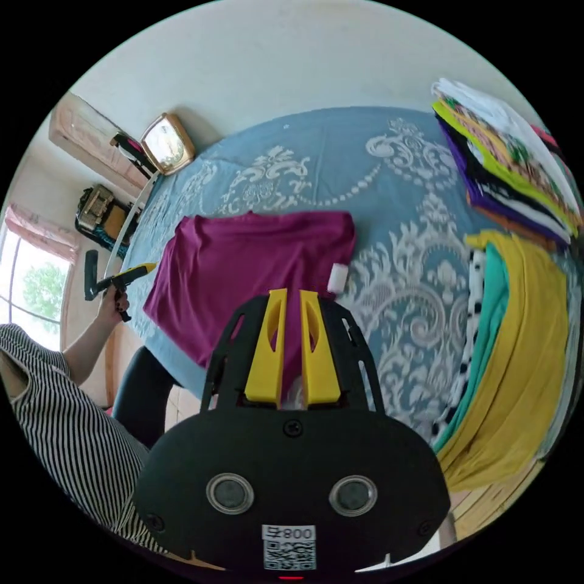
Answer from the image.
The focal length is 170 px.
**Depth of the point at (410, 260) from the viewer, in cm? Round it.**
approx. 32 centimetres

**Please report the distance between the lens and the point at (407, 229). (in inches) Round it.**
approx. 13 inches

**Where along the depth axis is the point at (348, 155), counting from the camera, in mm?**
approx. 459 millimetres

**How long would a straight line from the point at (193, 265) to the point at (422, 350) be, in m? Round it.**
approx. 0.74 metres

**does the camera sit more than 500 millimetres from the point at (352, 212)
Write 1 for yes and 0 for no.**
0

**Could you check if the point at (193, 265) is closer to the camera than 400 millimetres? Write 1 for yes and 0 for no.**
0

